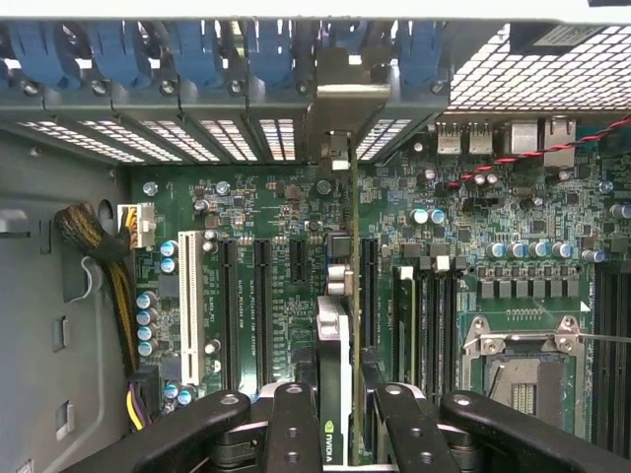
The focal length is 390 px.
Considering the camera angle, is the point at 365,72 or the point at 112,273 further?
the point at 112,273

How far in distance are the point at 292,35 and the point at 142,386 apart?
18.9 cm

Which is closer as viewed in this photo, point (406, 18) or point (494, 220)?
point (406, 18)

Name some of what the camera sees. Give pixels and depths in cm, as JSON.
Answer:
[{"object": "empty processor socket", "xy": [523, 360], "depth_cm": 23.2}, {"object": "gpu", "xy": [335, 374], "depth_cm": 13.3}, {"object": "blue clips", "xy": [267, 54], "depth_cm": 10.4}]

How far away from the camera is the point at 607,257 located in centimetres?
23.2

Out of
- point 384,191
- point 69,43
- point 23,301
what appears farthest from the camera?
point 384,191

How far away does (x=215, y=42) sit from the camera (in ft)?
0.347

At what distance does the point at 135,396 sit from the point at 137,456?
0.143 metres

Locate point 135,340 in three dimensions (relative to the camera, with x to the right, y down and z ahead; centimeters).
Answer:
(-10.2, 5.6, 22.0)

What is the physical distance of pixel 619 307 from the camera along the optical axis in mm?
230

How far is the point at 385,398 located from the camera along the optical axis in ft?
0.342

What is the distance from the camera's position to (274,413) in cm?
9.5

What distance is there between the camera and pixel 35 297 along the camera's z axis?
152 millimetres

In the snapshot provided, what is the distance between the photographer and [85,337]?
18.6cm

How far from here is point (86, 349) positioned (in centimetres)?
18.7

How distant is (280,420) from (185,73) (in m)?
0.095

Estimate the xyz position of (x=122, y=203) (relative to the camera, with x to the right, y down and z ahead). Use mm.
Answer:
(-111, -22, 224)
